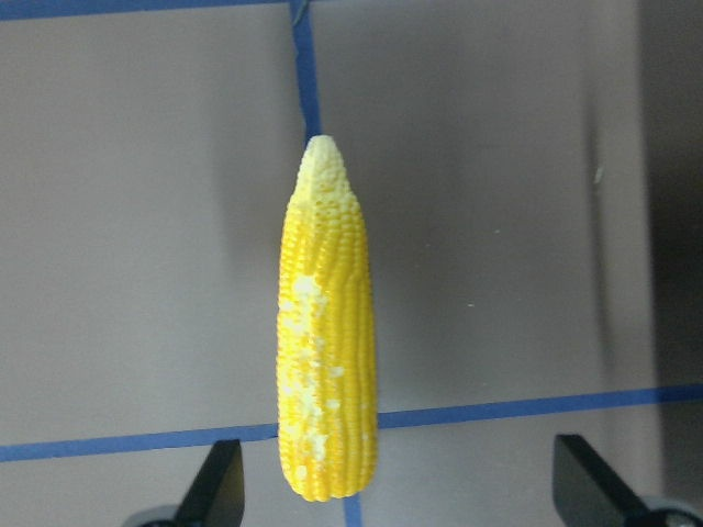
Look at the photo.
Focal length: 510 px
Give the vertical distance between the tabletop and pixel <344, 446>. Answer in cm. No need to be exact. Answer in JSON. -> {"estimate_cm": 5}
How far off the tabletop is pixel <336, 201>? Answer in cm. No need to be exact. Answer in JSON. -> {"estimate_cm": 4}
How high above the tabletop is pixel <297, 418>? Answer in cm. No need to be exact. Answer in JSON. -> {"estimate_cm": 5}
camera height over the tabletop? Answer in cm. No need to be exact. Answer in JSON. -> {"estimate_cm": 28}
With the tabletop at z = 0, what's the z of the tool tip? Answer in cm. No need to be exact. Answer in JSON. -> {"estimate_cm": 14}
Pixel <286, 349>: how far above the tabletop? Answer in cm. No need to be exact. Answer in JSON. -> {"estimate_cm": 4}
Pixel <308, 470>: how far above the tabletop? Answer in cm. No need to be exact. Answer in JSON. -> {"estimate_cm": 5}
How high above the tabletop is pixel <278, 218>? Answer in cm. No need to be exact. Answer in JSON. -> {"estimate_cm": 0}
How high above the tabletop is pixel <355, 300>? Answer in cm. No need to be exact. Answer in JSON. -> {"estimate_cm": 4}
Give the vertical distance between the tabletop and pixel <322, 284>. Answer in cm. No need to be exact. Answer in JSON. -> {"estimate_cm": 5}
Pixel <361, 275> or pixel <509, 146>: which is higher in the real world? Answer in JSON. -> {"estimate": "pixel <361, 275>"}
